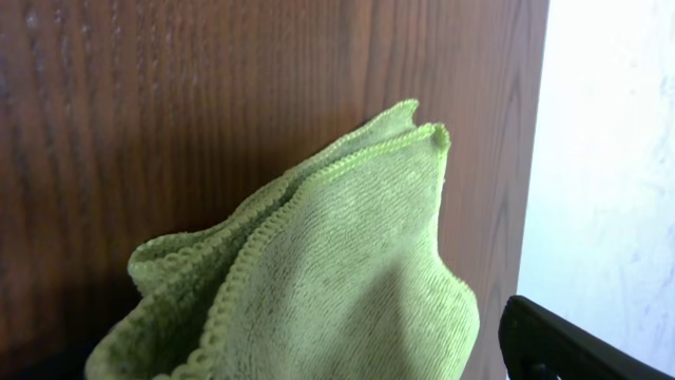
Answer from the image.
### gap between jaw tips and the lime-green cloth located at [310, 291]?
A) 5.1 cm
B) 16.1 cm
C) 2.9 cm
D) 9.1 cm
C) 2.9 cm

